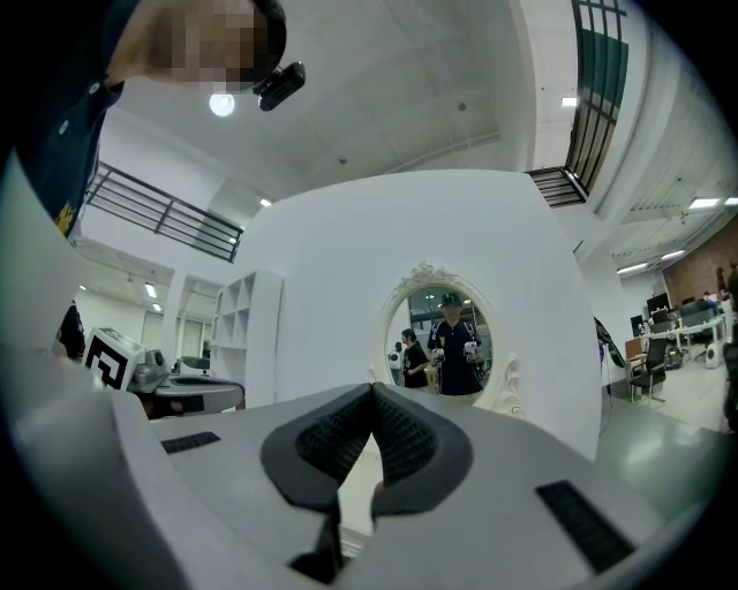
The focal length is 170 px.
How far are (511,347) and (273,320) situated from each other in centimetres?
159.8

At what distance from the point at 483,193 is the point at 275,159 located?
16.574 ft

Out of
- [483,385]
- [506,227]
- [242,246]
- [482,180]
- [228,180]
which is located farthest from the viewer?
[228,180]

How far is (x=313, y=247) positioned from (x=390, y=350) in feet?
3.43

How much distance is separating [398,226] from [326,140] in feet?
14.44

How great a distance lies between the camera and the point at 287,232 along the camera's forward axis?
5.636ft

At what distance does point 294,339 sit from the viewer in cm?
121.5

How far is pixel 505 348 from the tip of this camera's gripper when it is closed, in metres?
0.70

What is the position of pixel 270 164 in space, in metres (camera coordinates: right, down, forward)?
(-2.670, -3.435, 3.480)

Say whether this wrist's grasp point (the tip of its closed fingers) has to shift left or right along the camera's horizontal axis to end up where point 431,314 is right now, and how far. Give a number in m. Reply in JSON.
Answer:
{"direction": "right", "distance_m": 0.278}

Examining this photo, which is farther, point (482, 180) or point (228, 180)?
point (228, 180)

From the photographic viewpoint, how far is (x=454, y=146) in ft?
11.66

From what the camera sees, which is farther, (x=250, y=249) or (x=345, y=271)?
(x=250, y=249)

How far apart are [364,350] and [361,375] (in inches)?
5.18

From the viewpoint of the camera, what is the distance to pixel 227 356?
1.35 m

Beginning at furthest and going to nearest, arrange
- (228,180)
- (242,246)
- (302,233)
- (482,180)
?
1. (228,180)
2. (242,246)
3. (302,233)
4. (482,180)

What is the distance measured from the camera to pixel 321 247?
4.305 ft

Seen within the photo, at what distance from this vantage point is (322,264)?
1251 mm

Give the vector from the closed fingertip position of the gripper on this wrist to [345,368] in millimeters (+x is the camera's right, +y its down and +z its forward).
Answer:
(-152, 351, 828)

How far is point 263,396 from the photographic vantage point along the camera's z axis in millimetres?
1113

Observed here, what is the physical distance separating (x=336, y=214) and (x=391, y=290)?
866 mm

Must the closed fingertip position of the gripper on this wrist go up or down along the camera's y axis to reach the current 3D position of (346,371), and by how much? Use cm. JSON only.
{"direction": "down", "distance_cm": 36.8}

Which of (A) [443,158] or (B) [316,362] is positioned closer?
(B) [316,362]

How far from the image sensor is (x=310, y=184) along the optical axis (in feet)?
14.62

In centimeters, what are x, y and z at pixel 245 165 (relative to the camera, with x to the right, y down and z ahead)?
(-324.7, -332.4, 318.3)

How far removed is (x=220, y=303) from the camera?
1.62m

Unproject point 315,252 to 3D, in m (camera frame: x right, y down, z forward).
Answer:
(-0.465, -0.350, 1.332)
